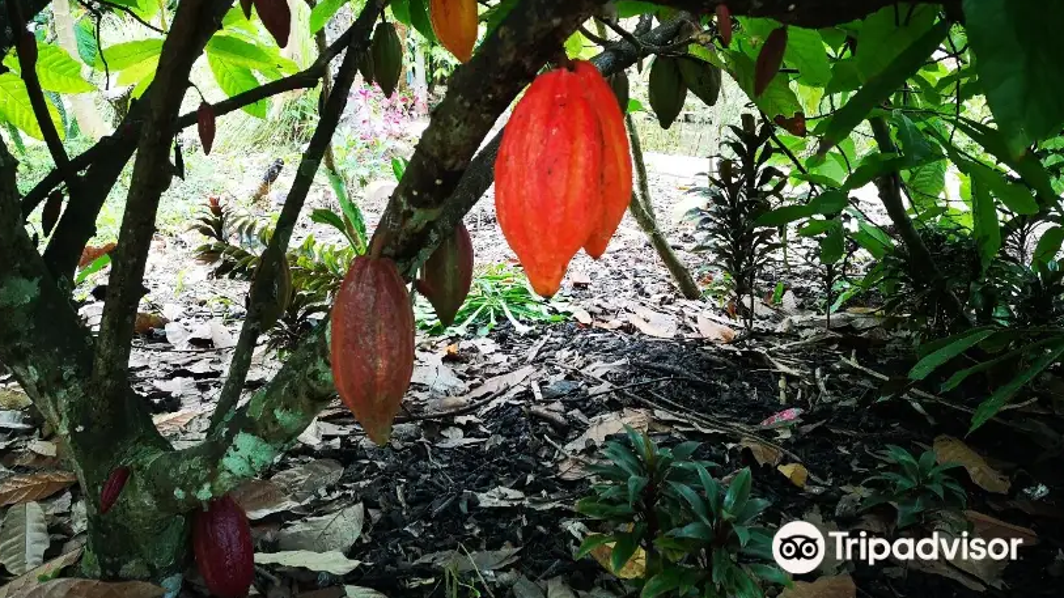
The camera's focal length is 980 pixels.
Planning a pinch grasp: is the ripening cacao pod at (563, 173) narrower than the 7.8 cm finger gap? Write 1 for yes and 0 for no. 0
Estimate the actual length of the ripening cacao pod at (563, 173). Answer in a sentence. Measured end to end, the ripening cacao pod at (563, 173) is approximately 17.2 cm.
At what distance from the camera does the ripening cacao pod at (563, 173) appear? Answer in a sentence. The distance between the camera and the ripening cacao pod at (563, 173) comes out to 69.9 cm.
